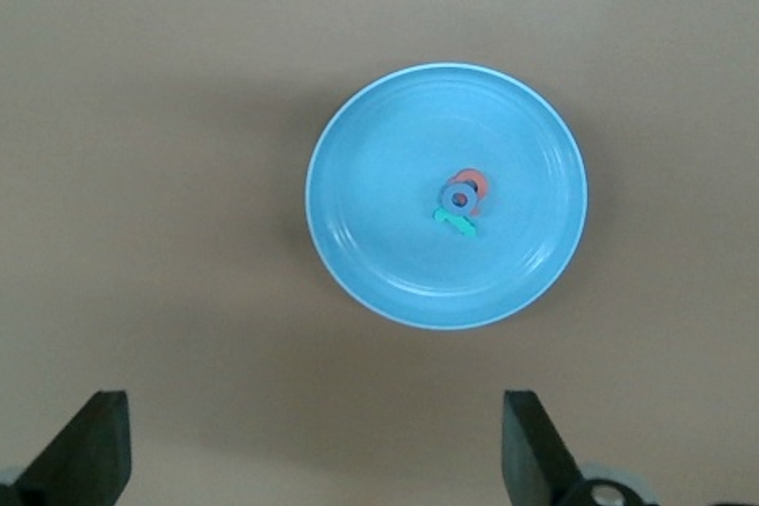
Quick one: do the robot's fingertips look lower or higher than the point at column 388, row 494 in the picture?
higher
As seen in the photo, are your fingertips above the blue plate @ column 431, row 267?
no
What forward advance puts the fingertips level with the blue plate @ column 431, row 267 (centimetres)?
31.6 centimetres
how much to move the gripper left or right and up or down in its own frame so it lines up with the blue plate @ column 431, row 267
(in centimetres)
6.5 centimetres right / 4.4 centimetres down
